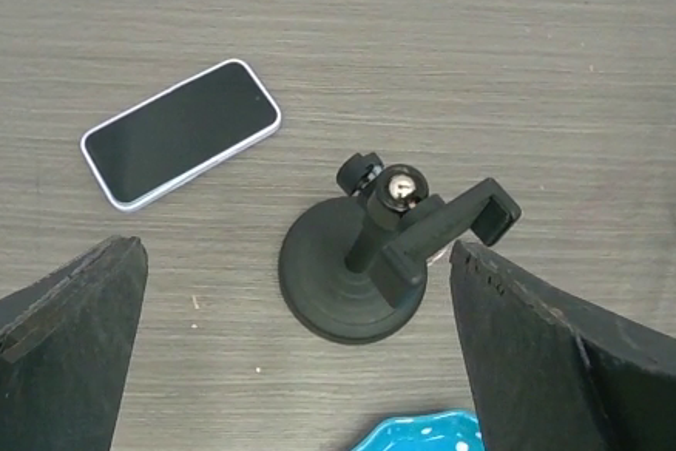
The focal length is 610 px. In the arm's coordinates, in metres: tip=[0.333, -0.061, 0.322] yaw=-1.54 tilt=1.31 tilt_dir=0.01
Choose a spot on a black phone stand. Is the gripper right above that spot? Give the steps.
Black phone stand: pixel (355, 257)
Going straight down, the gripper lands at: (266, 386)
Offset right in the picture ~ 0.058 m
Offset up in the picture ~ 0.080 m
Picture right, in the arm's axes = (cos(yaw), sin(yaw)) = (cos(-1.54), sin(-1.54)) = (0.031, -1.000)
Picture up, in the arm's axes = (-sin(yaw), cos(yaw)) = (1.000, 0.031)
Move = offset right * picture right + offset up * picture up = 0.058 * (0.031, -1.000) + 0.080 * (1.000, 0.031) = (0.082, -0.056) m
Target = tip + move = (0.333, -0.061) + (0.082, -0.056) = (0.415, -0.117) m
Length of the move = sqrt(0.082**2 + (-0.056)**2) = 0.099 m
Lined up (within 0.02 m)? 0.099 >= 0.02, so no
